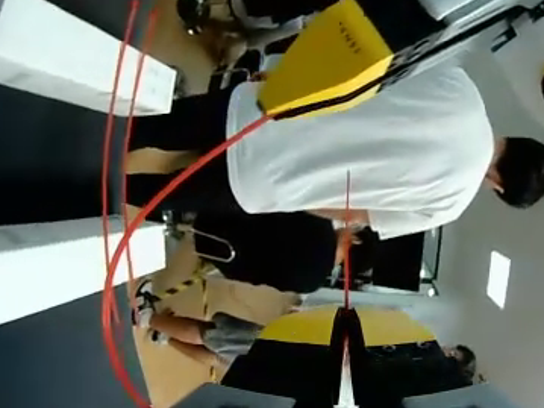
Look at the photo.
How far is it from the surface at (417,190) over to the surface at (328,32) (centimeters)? approx. 68.4 centimeters
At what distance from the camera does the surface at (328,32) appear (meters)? approx. 0.093 meters
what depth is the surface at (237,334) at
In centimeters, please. approx. 130.4 centimeters
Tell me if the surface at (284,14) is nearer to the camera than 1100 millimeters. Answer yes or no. no
